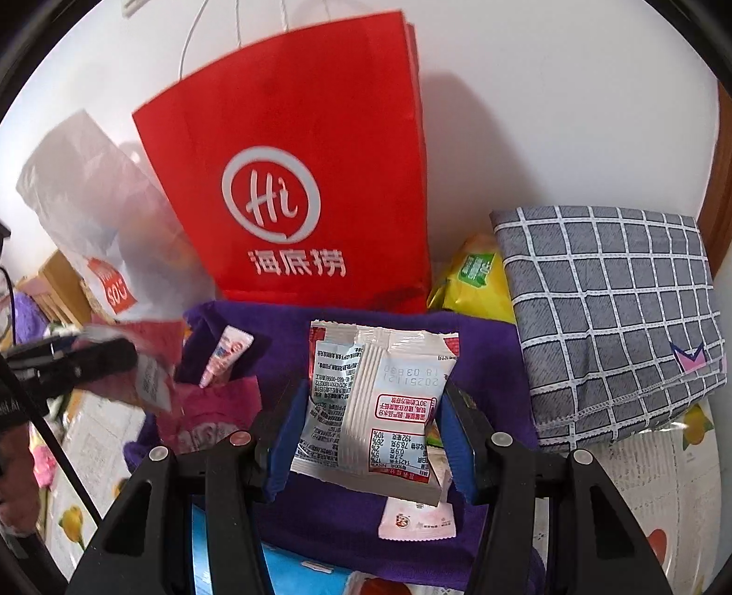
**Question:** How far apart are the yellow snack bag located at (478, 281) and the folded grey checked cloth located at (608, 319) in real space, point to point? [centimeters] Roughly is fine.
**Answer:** 14cm

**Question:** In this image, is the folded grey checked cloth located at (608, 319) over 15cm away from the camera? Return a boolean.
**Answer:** true

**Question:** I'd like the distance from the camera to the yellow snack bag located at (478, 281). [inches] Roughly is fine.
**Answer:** 10in

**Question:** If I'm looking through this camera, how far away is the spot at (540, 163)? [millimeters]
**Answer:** 251mm

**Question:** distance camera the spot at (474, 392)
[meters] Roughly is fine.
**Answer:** 0.22m

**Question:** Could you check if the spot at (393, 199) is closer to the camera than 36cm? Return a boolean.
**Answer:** true

